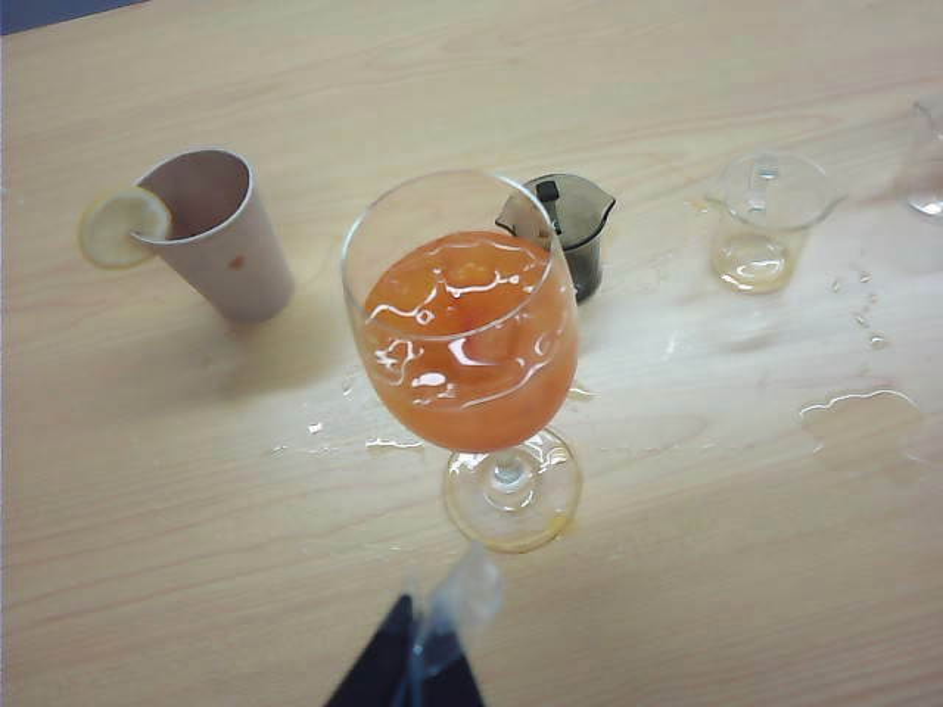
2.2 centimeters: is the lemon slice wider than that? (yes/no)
Yes.
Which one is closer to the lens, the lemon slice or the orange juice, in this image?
The orange juice, I think.
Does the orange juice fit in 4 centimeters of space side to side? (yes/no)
No.
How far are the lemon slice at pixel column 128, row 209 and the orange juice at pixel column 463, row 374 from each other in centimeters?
I get 25.9 centimeters.
